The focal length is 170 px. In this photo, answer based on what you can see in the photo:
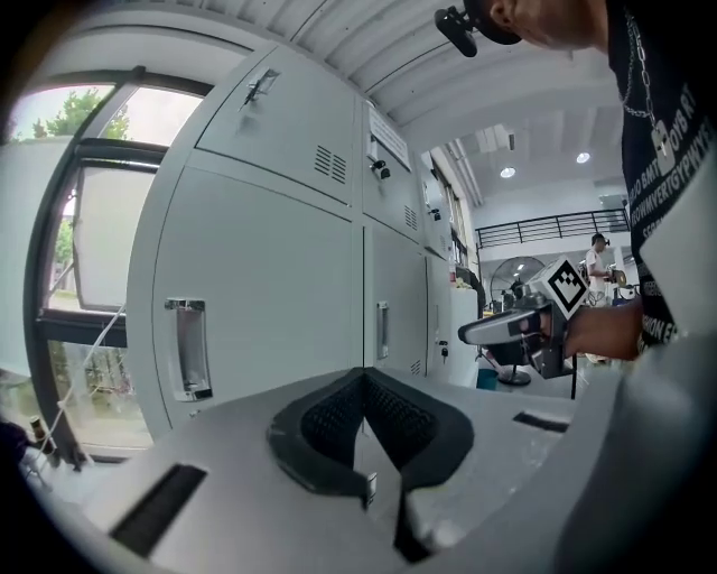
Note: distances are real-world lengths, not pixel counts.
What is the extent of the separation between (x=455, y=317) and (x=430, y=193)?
57.0 centimetres

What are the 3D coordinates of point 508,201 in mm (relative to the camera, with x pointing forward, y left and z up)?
(4562, -5388, 3084)

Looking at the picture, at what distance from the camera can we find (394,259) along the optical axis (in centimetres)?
38.7

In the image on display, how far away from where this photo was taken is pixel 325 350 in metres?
0.24

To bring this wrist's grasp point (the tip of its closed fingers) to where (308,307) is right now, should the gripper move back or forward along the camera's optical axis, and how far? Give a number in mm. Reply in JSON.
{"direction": "forward", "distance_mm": 117}

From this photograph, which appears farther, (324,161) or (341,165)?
(341,165)

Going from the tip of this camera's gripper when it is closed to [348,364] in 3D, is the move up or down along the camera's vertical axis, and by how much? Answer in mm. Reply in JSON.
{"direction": "down", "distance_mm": 80}

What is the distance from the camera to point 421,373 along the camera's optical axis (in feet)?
1.53

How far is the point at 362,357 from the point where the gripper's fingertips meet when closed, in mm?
198

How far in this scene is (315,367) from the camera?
226mm

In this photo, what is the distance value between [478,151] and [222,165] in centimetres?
622.9

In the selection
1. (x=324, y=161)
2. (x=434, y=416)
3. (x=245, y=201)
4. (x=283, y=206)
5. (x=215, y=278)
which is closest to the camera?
(x=434, y=416)

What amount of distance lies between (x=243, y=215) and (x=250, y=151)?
0.326 ft

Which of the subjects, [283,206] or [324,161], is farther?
[324,161]

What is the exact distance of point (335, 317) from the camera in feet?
0.85

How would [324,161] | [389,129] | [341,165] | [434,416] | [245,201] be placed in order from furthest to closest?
1. [389,129]
2. [341,165]
3. [324,161]
4. [245,201]
5. [434,416]

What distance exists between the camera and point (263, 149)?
0.18 meters

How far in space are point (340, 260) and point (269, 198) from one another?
13.9cm

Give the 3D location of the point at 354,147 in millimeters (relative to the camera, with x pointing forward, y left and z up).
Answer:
(320, 10, 315)

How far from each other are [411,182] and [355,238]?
38.9cm

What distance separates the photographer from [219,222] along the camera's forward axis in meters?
0.15

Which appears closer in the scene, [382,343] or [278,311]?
[278,311]

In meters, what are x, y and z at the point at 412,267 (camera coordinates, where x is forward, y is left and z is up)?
(0.450, -0.147, 0.052)

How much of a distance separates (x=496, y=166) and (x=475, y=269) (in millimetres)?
3548

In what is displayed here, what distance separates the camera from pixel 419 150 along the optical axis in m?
1.36

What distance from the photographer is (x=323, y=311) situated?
24.4 centimetres

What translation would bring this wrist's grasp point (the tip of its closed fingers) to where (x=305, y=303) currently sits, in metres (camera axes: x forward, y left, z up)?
(0.115, 0.082, 0.030)
